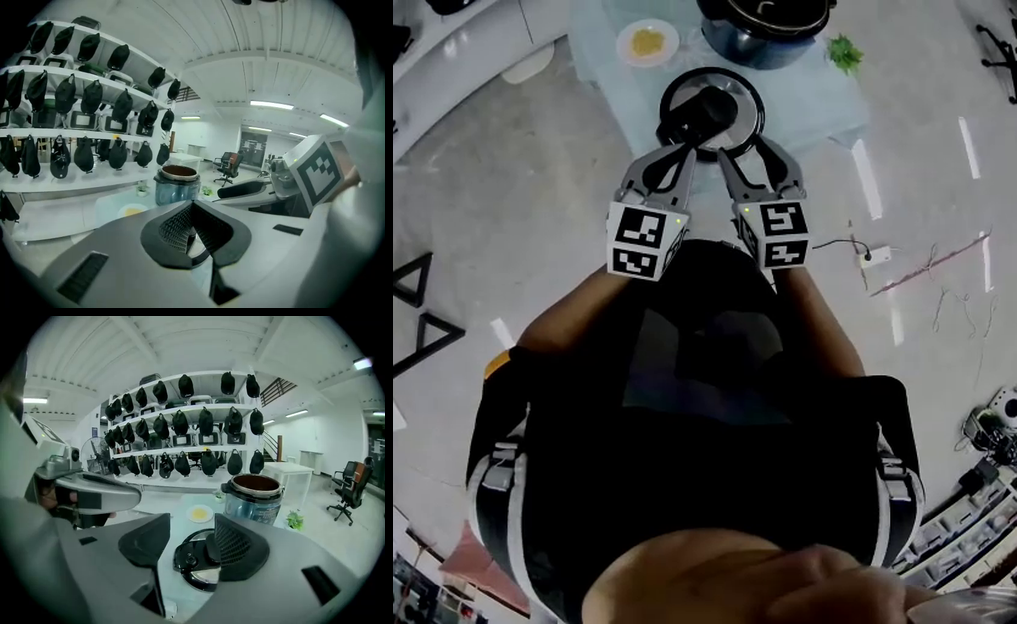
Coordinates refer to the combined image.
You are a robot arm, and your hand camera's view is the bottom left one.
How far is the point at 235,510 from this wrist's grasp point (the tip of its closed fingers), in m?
0.314

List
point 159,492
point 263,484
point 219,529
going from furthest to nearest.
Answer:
1. point 159,492
2. point 263,484
3. point 219,529

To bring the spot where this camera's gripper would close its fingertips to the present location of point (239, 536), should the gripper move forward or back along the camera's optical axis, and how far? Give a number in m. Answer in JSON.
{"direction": "back", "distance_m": 0.043}

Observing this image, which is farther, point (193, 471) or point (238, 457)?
point (193, 471)

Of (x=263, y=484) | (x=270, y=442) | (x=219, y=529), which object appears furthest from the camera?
(x=270, y=442)

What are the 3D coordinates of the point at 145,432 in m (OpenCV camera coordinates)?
(-0.497, -0.406, 0.903)

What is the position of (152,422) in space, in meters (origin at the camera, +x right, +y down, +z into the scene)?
(-0.497, -0.617, 1.065)

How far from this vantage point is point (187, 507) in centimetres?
55.3

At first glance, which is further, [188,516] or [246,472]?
[246,472]

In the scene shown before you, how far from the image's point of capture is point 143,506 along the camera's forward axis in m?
1.335

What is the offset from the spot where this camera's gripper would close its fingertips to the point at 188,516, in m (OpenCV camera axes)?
(-0.003, 0.203, 0.357)

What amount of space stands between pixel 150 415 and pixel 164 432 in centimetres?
29.9

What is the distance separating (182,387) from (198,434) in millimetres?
535

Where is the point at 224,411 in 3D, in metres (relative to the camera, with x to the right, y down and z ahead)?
(0.370, -0.635, 0.865)

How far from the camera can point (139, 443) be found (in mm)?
1229

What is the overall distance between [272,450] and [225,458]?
3.165 m

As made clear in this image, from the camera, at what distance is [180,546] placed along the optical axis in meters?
0.257

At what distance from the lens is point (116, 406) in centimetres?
85.6

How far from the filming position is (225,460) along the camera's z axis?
73.57 inches

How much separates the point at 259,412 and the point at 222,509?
905mm

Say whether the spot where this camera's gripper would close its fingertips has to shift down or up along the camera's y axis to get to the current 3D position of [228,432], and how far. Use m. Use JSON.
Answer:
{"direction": "up", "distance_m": 0.396}

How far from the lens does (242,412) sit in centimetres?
84.7

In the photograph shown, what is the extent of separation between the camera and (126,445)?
1183 mm

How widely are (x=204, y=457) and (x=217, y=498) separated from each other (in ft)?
1.419

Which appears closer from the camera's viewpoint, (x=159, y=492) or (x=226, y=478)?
(x=226, y=478)

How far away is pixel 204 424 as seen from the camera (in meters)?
0.759

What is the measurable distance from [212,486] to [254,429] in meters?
0.736
